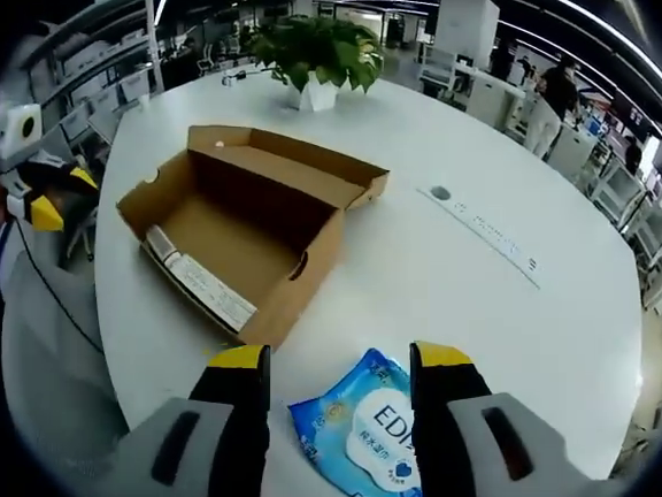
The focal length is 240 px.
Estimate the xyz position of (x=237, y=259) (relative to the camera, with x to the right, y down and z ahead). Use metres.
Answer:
(-0.122, 0.015, 0.300)

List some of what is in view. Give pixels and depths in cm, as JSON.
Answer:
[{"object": "white table", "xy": [453, 278], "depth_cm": 29.2}, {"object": "shoe box", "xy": [246, 232], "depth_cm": 32.7}]

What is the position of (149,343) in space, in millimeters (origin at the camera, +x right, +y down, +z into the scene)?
(-226, 120, 223)

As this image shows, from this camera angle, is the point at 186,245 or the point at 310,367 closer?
the point at 310,367

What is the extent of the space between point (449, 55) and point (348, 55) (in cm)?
282.1

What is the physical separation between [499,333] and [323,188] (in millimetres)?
292

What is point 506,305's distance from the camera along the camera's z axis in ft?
0.865

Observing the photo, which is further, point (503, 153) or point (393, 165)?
point (503, 153)

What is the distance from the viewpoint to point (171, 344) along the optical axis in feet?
0.746

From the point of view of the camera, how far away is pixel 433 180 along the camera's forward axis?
16.67 inches

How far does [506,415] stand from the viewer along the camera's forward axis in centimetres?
4.2

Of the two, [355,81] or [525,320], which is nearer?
[525,320]

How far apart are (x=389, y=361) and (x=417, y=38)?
6156 mm

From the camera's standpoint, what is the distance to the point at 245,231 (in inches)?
12.91

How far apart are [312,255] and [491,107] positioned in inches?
120.66

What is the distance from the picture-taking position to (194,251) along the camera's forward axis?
30.4cm

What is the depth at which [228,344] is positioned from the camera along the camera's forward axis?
236mm

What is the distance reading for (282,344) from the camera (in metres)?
0.240
